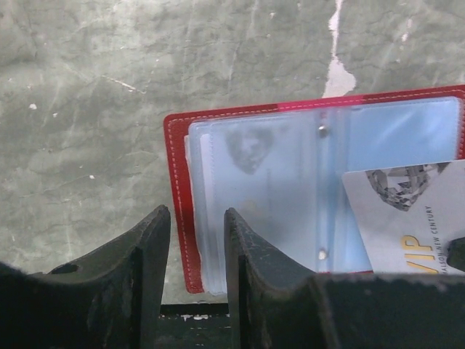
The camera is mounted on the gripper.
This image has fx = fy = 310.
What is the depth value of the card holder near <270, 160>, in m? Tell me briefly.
About 0.155 m.

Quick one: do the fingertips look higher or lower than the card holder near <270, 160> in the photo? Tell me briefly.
In the photo, the fingertips appear lower than the card holder near <270, 160>.

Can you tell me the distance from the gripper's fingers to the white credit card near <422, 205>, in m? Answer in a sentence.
Distance is 0.099 m.

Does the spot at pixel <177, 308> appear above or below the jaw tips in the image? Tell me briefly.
In the image, the spot at pixel <177, 308> is below the jaw tips.

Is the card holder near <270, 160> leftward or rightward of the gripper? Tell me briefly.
Right, no doubt.

